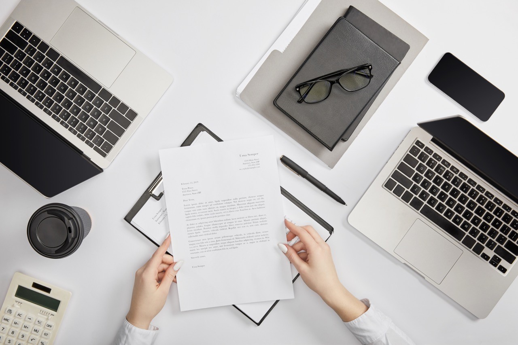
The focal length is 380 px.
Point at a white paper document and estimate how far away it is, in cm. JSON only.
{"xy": [226, 223], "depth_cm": 71.0}
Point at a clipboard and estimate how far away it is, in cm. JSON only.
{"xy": [160, 195], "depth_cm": 71.6}
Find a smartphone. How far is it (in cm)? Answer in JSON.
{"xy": [466, 87], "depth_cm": 72.8}
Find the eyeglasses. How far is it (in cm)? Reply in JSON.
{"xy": [342, 79], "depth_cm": 67.6}
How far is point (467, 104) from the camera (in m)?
0.729
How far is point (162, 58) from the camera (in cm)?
72.7
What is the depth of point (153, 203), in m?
0.717
